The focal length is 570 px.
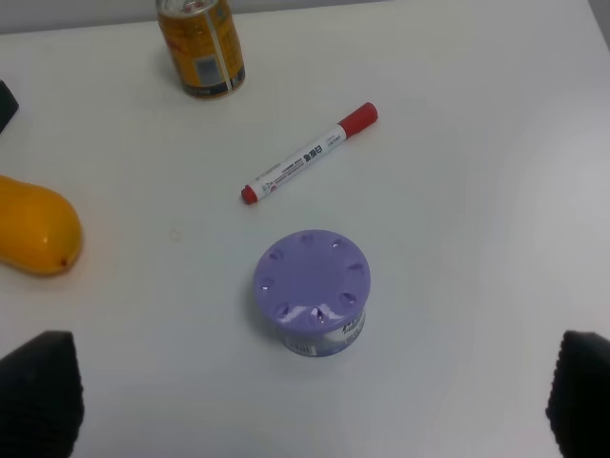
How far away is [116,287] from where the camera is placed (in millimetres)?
433

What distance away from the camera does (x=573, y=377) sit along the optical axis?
0.114 meters

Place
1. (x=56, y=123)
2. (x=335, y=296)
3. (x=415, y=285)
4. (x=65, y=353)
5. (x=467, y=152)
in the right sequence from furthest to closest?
(x=56, y=123) → (x=467, y=152) → (x=415, y=285) → (x=335, y=296) → (x=65, y=353)

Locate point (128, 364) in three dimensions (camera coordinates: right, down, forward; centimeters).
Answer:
(-11.9, 9.0, 39.4)

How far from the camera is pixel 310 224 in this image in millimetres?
448

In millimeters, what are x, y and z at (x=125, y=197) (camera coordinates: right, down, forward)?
(-150, -30, 487)

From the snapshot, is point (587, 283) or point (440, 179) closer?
point (587, 283)

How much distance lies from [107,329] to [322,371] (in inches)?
6.25

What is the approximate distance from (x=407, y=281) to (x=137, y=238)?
0.214 metres

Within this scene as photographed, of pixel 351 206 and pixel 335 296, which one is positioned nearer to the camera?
pixel 335 296

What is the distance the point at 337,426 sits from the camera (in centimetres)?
35.3

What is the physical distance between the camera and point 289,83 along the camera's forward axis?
55.1 cm

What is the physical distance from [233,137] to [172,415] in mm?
250

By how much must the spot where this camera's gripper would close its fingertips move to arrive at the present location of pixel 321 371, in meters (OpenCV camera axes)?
(0.008, 0.060, 0.256)

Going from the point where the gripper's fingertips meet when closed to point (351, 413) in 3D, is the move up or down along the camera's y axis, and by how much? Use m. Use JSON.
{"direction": "down", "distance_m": 0.081}

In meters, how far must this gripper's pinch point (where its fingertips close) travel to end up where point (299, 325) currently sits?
0.218

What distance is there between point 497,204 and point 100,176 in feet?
1.090

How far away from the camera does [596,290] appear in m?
0.390

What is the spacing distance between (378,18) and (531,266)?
31.9 centimetres

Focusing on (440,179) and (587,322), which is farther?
(440,179)

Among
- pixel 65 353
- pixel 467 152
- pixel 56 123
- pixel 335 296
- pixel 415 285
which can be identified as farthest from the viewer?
pixel 56 123

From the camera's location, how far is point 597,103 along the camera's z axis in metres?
0.491

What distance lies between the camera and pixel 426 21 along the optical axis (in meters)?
0.583

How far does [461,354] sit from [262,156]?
0.773 feet

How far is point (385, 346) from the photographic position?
0.381 metres

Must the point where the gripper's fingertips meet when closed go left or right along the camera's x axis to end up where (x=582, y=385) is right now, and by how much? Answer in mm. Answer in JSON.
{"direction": "right", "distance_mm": 48}

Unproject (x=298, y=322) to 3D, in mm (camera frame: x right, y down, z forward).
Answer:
(-2, 52, 337)
